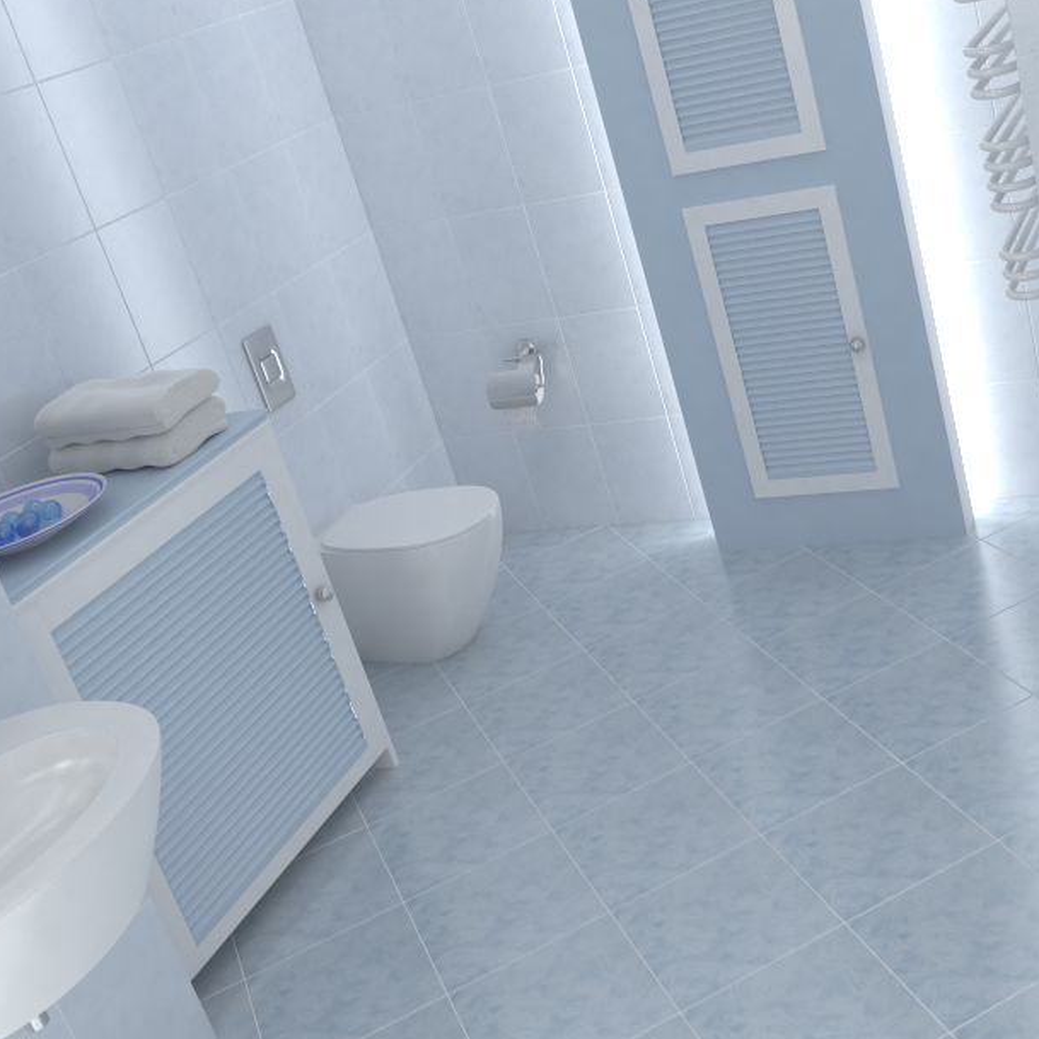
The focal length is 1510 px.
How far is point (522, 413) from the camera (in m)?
4.276
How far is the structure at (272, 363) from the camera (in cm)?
389.2
